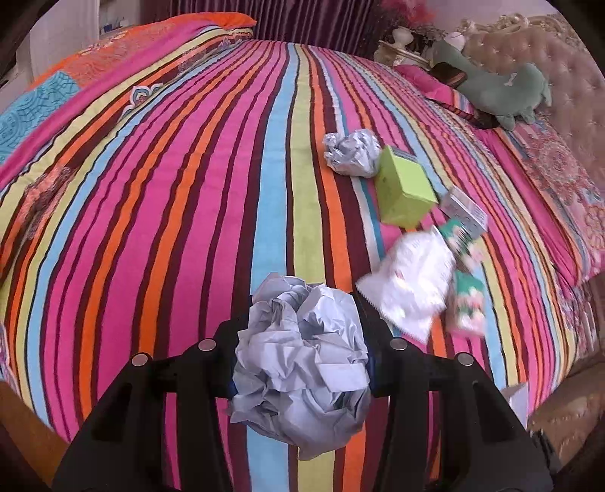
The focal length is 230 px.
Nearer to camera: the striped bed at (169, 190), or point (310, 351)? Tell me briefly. Point (310, 351) is the nearer one.
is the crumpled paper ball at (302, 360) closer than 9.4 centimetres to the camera Yes.
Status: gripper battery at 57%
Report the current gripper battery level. 57%
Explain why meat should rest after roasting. Resting lets the juices settle back through the meat, so it stays moist when carved.
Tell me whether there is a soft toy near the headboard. Yes, there is.
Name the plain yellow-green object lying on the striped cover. A small box.
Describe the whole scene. A black gripper holds a crumpled pale ball above a bed with a brightly striped cover. More crumpled items and several small boxes lie on the bed, including a green one. A tufted headboard, patterned pillows and a grey-green soft toy are in the background.
